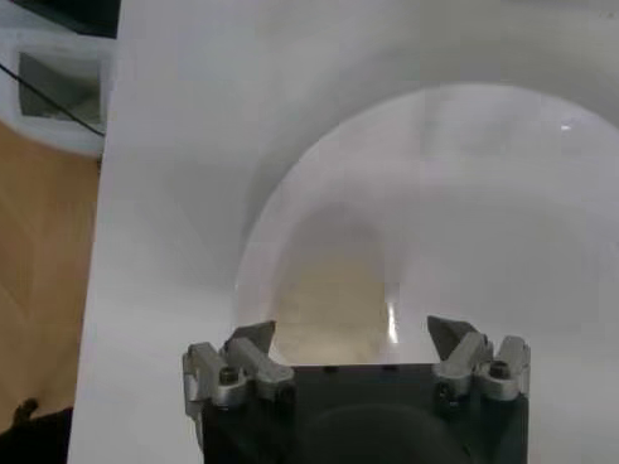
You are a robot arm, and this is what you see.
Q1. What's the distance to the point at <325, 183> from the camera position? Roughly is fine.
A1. 28 cm

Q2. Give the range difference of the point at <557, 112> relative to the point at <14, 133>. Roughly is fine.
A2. -85 cm

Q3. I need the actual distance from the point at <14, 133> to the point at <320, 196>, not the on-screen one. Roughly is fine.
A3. 114 cm

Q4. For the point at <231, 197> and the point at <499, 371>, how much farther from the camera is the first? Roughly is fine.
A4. 16 cm

